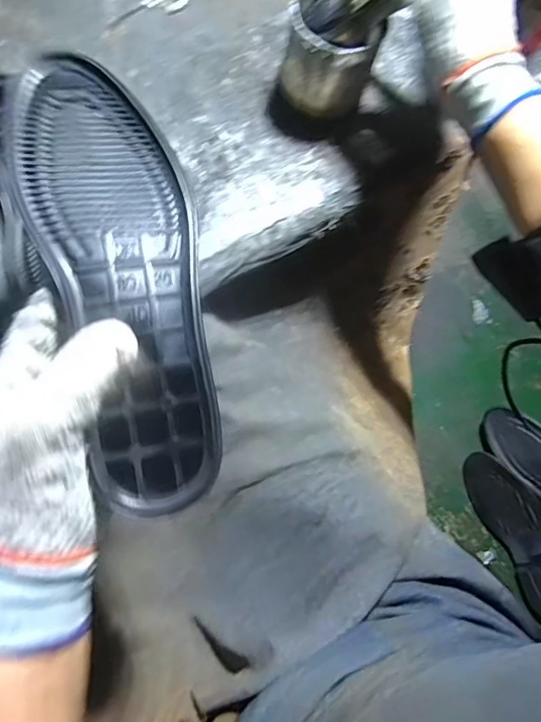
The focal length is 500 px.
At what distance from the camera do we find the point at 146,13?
507mm

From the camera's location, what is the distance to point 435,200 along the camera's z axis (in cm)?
55.9

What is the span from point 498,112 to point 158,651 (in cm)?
51.6

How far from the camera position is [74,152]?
290 millimetres

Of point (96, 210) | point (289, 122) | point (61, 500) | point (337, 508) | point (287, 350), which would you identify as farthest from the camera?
point (287, 350)

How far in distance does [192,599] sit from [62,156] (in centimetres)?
39.3

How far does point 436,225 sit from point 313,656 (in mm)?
454

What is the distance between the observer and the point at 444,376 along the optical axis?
40.12 inches

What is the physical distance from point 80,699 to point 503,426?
2.887ft

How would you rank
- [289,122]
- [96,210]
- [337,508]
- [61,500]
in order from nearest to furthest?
1. [61,500]
2. [96,210]
3. [337,508]
4. [289,122]

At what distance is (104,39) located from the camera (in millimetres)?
494

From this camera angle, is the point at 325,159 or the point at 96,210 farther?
the point at 325,159

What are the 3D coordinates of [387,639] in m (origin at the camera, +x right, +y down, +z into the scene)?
(0.087, 0.207, 0.386)

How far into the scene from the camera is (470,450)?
0.99 meters

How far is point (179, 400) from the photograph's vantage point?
0.870 feet

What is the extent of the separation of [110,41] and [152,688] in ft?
2.00

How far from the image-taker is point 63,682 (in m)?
0.26

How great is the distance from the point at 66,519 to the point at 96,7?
1.716ft

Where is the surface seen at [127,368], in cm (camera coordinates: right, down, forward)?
(-7.2, 0.3, 25.0)

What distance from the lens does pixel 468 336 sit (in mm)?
1020

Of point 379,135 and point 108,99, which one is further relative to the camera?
point 379,135

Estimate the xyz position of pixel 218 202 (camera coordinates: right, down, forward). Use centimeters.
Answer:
(-4.9, -15.0, 46.2)

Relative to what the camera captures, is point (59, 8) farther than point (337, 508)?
Yes
